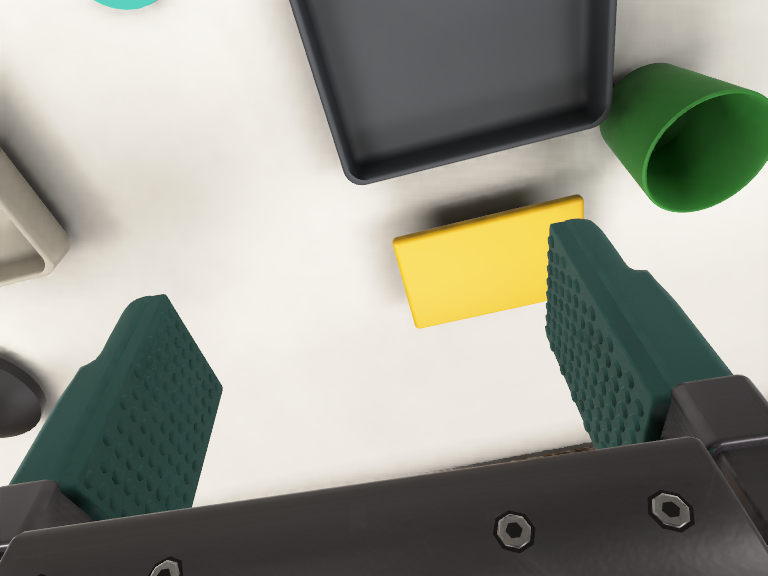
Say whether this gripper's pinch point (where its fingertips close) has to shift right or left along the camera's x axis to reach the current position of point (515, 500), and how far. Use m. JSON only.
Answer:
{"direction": "right", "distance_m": 0.021}

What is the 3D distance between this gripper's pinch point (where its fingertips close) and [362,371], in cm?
27.6

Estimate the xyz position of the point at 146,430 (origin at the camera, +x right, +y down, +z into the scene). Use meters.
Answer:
(-0.050, 0.030, 0.104)

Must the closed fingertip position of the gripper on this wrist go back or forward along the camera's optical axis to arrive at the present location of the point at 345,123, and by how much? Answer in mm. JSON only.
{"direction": "forward", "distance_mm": 134}

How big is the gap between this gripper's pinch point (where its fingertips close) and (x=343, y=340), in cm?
25.0

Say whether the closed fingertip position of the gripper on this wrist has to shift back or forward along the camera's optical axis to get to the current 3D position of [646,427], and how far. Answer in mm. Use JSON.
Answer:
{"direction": "back", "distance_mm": 51}

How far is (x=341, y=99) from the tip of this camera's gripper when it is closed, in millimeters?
166

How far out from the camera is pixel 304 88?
261 millimetres

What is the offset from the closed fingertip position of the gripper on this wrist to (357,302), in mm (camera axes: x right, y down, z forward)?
(-15, 3, 224)

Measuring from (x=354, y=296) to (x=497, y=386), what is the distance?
159mm

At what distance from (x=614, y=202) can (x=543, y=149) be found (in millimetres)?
65

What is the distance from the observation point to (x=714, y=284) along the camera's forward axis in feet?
1.194

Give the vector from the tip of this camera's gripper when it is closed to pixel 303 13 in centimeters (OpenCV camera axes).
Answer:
(-3.1, -12.8, 8.5)

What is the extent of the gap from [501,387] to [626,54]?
266 mm

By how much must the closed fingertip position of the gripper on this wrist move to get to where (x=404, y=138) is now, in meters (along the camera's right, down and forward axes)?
(0.016, -0.090, 0.142)

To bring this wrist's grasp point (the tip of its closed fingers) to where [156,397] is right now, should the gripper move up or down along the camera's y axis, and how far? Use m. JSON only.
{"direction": "down", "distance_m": 0.017}

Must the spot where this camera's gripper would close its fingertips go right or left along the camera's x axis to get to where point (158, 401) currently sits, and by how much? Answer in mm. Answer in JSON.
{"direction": "left", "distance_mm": 47}

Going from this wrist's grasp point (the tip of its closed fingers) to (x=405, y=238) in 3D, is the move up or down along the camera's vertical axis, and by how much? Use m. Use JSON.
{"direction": "up", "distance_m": 0.036}

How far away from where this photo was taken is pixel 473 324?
0.375m

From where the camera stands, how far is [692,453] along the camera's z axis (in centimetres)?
6.1
